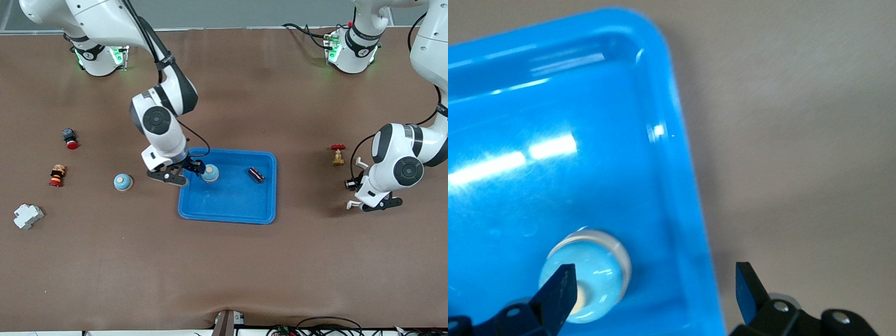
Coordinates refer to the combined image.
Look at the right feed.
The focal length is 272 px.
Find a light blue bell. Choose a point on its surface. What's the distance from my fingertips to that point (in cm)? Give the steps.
Where the fingertips would meet: at (655, 267), depth ≈ 16.4 cm
Light blue bell: at (591, 273), depth ≈ 18.3 cm
Forward = object depth − fingertip depth = 18.3 − 16.4 = 1.9 cm
Right of the fingertips ≈ -4.5 cm
Down from the fingertips ≈ 1.1 cm
Total distance = √(forward² + right² + down²) = √(1.9² + (-4.5)² + 1.1²) = 5.0 cm
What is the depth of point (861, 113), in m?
0.194
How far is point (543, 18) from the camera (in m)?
0.199
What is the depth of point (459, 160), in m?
0.213
